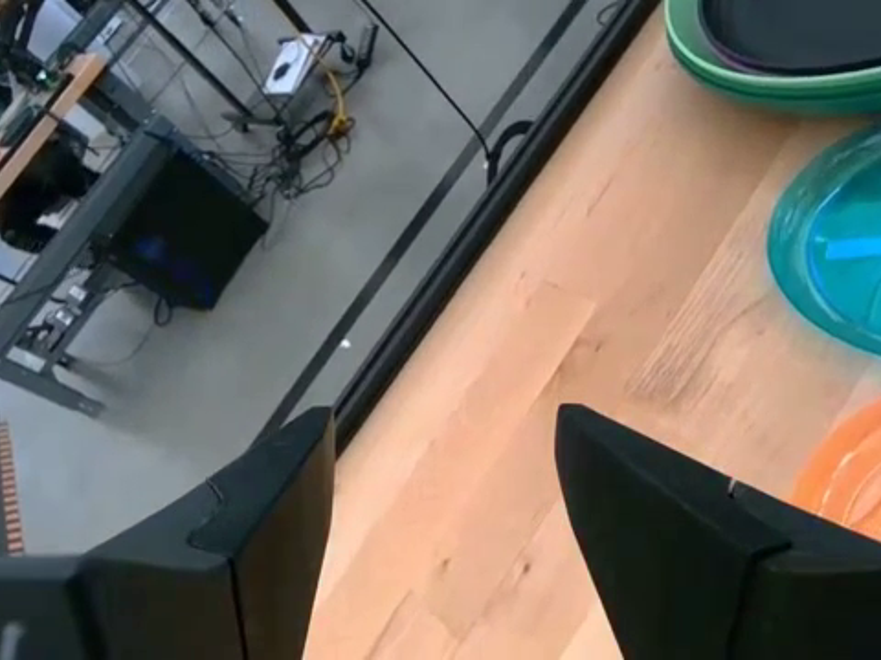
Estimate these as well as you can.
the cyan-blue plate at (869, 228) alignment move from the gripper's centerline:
245mm right, then 3mm up
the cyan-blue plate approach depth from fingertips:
217mm
